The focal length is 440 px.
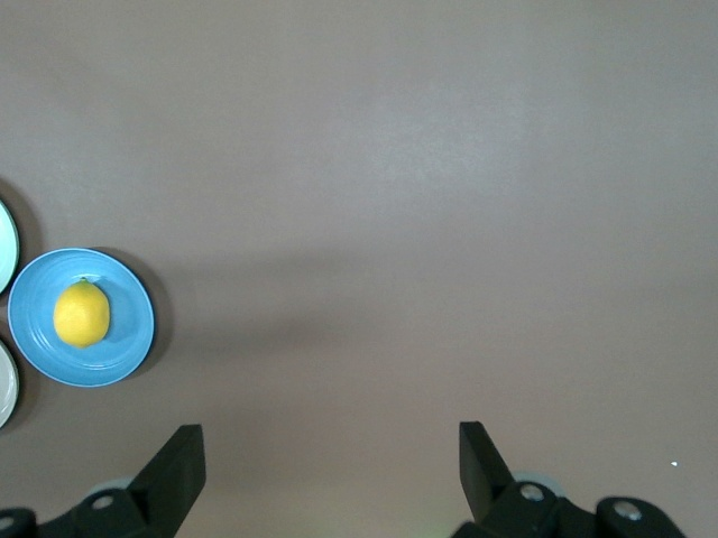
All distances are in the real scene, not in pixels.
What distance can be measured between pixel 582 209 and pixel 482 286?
0.565ft

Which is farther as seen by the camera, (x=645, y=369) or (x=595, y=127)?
(x=645, y=369)

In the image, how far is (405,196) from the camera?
590mm

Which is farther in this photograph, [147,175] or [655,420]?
[655,420]

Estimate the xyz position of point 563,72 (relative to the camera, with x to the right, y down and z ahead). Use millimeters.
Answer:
(265, -261, 564)

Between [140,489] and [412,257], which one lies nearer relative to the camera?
[140,489]

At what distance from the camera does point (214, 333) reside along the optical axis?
0.621 metres

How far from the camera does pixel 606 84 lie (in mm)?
567

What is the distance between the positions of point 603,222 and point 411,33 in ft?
1.193

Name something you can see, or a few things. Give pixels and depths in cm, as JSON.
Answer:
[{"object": "lemon", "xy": [82, 314], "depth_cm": 55.1}]

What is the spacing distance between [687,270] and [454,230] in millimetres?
338

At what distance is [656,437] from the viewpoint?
2.141ft

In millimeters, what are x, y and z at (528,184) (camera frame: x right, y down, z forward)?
(227, -118, 588)

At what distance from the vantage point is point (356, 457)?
2.148 ft

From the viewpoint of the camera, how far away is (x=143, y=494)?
0.112 meters

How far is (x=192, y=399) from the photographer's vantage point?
2.091ft

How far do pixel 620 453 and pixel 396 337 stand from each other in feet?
1.288

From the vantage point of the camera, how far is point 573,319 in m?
0.621
